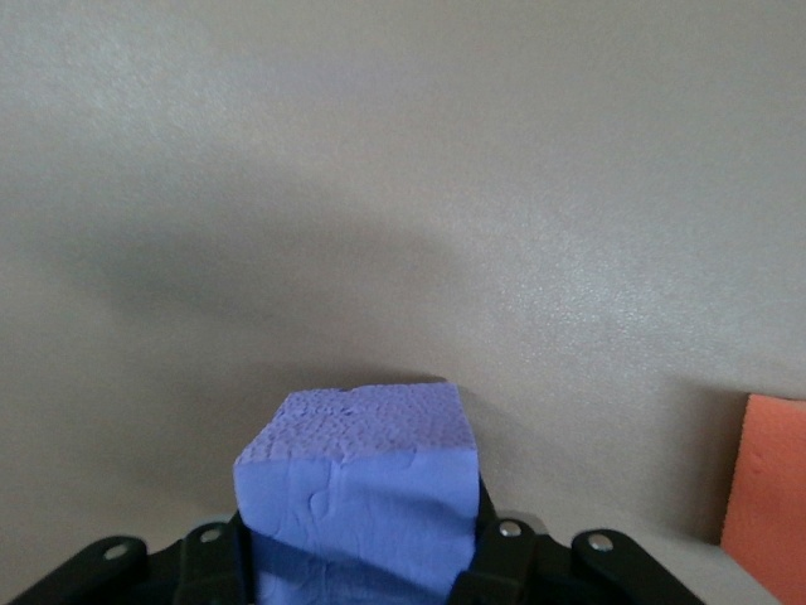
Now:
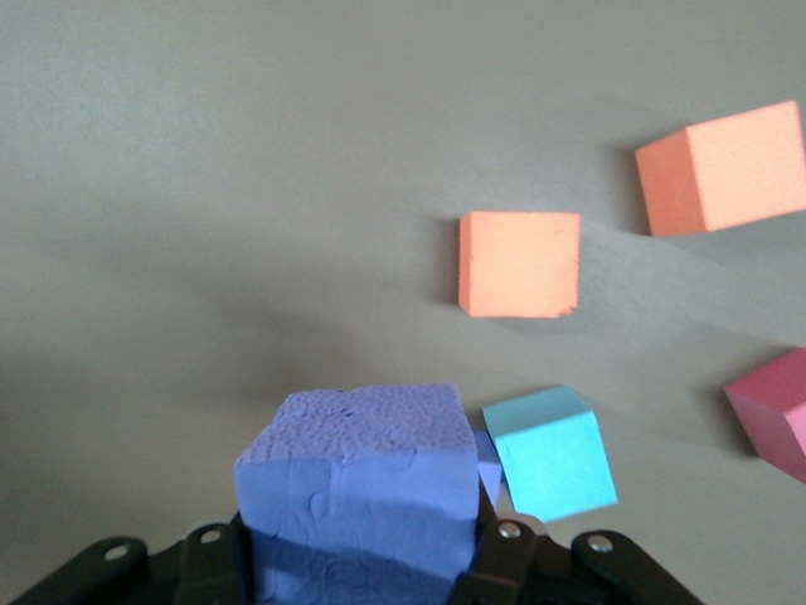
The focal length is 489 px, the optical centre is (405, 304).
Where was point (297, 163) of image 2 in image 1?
[458, 254]
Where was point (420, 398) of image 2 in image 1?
moved
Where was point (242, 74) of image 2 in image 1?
[376, 73]
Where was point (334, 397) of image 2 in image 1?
moved
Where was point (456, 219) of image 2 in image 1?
[735, 396]
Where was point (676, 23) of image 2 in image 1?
out of view
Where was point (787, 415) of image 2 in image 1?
out of view
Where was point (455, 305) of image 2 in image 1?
[707, 548]
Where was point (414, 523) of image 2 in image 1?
moved
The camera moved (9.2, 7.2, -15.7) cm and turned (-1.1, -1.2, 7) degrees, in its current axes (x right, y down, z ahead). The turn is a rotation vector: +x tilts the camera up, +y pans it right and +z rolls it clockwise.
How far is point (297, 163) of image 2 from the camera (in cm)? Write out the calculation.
In image 1: (458, 254)
Lens distortion: small
Without the rotation = (458, 254) rotated by (1.1, 1.2, -7) degrees = (461, 238)
Parallax in x = 461 - 297 = 164 px
Pixels from centre = 461 - 405 = 56 px
Depth = (focal length * move right - pixels from centre * move ahead) / parallax = (489 * 9.2 - 56 * (-15.7)) / 164 = (4498.8 - (-879.2)) / 164 = 5378 / 164 = 32.8 cm
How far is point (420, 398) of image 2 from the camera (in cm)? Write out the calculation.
In image 1: it moved, so can't triangulate
Estimated depth ≈ 16.5 cm
